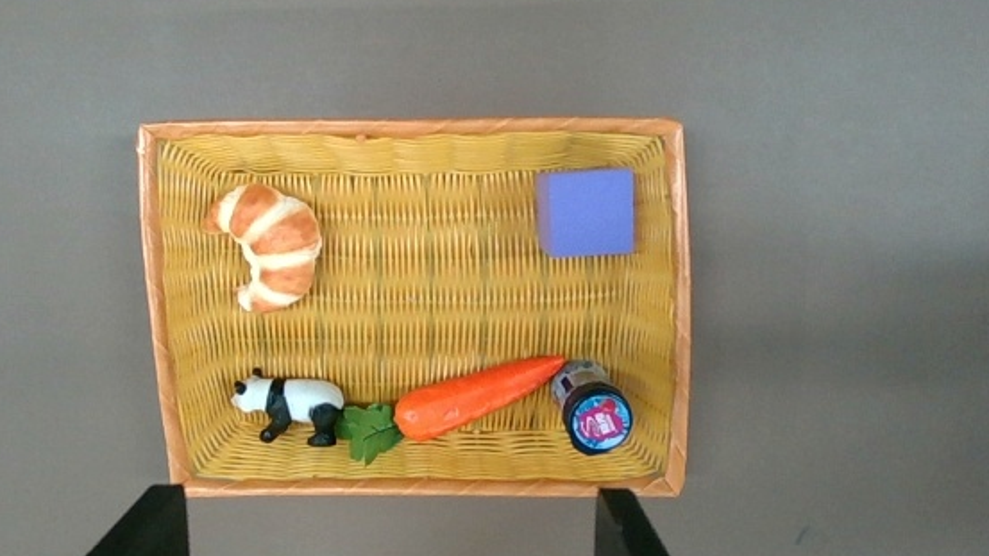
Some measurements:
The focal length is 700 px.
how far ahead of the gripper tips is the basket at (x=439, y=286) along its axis 41.0cm
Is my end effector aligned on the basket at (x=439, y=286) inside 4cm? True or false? true
